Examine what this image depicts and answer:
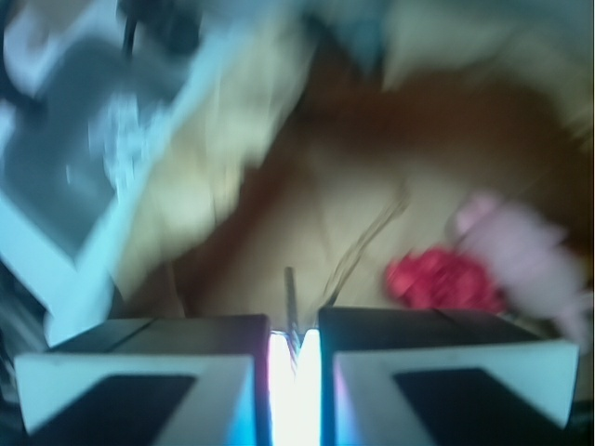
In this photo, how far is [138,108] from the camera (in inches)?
10.71

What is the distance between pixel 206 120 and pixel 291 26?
0.133 ft

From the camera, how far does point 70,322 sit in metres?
0.226

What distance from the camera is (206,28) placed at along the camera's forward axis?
25.6 cm

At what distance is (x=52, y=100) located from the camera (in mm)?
288

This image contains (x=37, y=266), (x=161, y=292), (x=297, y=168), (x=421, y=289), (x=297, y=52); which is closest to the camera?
(x=297, y=52)

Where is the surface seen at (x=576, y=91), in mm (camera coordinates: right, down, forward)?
(113, -52, 103)

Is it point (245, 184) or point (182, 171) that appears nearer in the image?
point (182, 171)

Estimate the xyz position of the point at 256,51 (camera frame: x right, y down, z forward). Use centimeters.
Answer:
(-0.9, -5.7, 9.7)

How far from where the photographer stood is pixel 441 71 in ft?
0.359

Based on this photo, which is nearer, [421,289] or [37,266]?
[421,289]

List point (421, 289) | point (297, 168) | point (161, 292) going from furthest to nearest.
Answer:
1. point (297, 168)
2. point (421, 289)
3. point (161, 292)

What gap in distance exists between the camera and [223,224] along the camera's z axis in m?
0.210

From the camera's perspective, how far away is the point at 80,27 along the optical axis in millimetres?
292

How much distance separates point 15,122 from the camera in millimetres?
291

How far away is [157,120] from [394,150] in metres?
0.207

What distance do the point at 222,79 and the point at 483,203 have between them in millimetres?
160

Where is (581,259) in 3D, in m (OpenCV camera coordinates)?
(0.163, 0.017, 0.151)

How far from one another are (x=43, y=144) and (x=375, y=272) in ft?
1.073

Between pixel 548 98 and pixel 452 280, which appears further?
pixel 452 280

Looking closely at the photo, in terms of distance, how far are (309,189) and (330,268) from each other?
2.14 inches

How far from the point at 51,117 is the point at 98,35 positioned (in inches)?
3.69

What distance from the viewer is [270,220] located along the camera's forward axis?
0.675 ft
